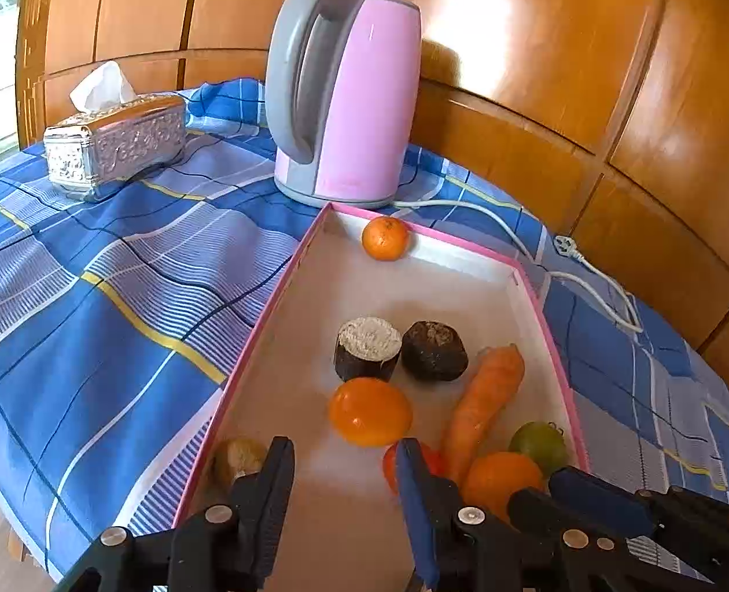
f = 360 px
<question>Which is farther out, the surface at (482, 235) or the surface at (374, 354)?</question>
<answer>surface at (482, 235)</answer>
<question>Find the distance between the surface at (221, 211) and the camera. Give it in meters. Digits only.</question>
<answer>0.311</answer>
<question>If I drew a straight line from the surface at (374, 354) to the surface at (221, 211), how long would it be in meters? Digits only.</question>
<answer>0.223</answer>
